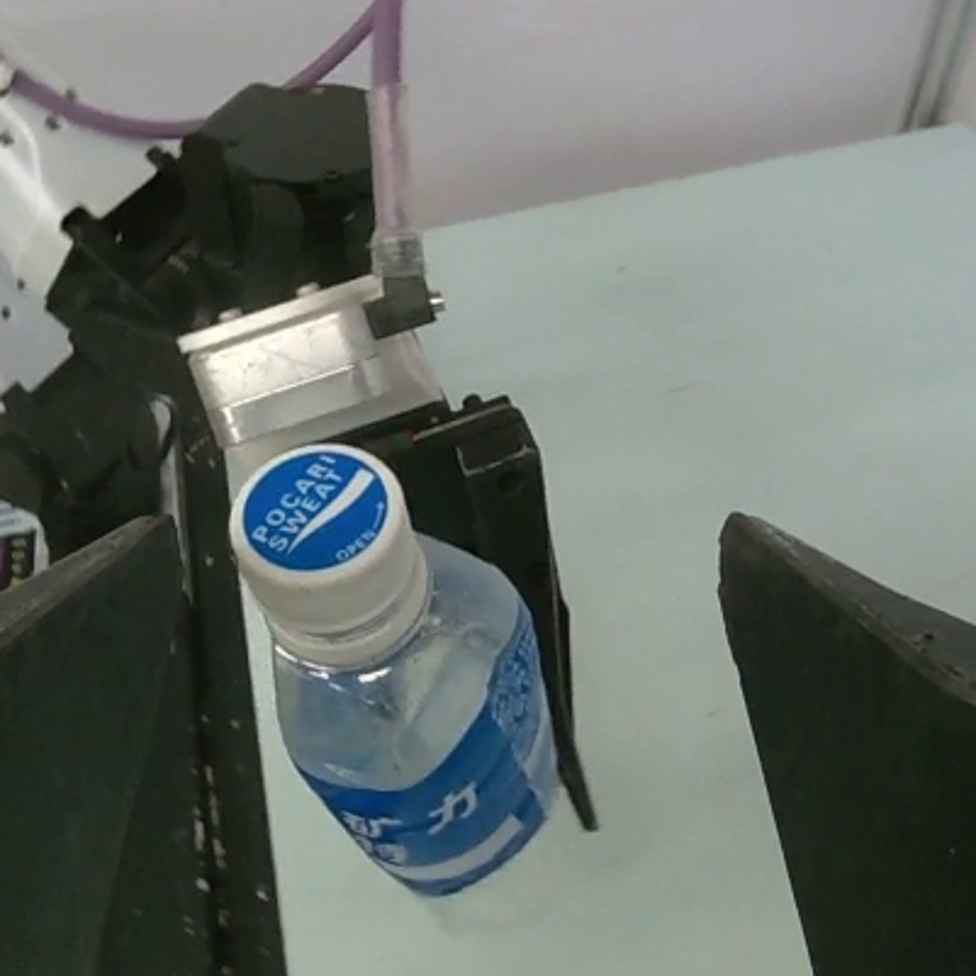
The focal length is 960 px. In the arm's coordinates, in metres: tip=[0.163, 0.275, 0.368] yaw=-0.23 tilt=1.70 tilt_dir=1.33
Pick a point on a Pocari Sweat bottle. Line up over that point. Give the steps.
Pocari Sweat bottle: at (407, 663)
Spot straight below the gripper: (464, 727)
Gap right in the image ≈ -0.010 m
Gap up in the image ≈ 0.004 m
Image right, in the arm's axes = (cos(yaw), sin(yaw)) = (cos(-0.23), sin(-0.23)) = (0.974, -0.228)
Image up, in the arm's axes = (-sin(yaw), cos(yaw)) = (0.228, 0.974)
Move = gap right · image right + gap up · image up = -0.010 · (0.974, -0.228) + 0.004 · (0.228, 0.974) = (-0.009, 0.006) m
Target = tip + move = (0.163, 0.275) + (-0.009, 0.006) = (0.154, 0.281) m
Distance to move = √((-0.009)² + 0.006²) = 0.011 m
Lined up before the move (within 0.02 m)? 0.011 < 0.02, so yes
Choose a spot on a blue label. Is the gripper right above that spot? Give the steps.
Blue label: at (446, 833)
Spot straight below the gripper: (464, 727)
Gap right in the image ≈ -0.005 m
Gap up in the image ≈ -0.007 m
Image right, in the arm's axes = (cos(yaw), sin(yaw)) = (cos(-0.23), sin(-0.23)) = (0.974, -0.228)
Image up, in the arm's axes = (-sin(yaw), cos(yaw)) = (0.228, 0.974)
Move = gap right · image right + gap up · image up = -0.005 · (0.974, -0.228) + (-0.007) · (0.228, 0.974) = (-0.006, -0.006) m
Target = tip + move = (0.163, 0.275) + (-0.006, -0.006) = (0.157, 0.269) m
Distance to move = √((-0.006)² + (-0.006)²) = 0.008 m
Lined up (within 0.02 m)? 0.008 < 0.02, so yes
